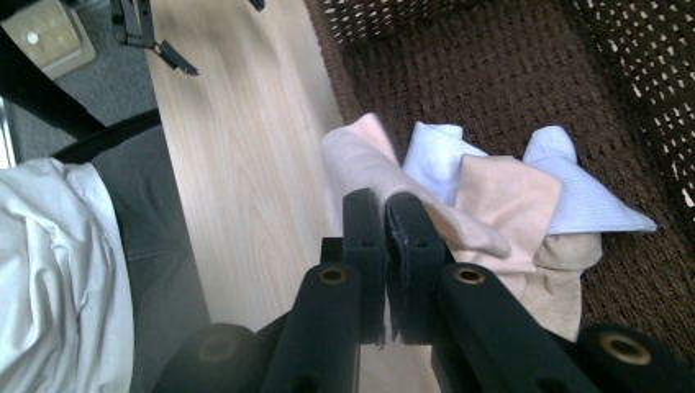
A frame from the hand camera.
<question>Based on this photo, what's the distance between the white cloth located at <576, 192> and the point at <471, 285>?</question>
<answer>27.4 centimeters</answer>
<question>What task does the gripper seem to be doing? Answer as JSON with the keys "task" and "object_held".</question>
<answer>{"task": "moving cloths into or out of a basket", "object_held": "pale pink cloth"}</answer>
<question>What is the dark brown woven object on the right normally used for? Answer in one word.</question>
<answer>Storage</answer>
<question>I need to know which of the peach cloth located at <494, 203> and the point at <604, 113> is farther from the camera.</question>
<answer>The point at <604, 113></answer>
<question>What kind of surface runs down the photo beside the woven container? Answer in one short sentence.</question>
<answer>It is a pale, light wood-grain tabletop.</answer>
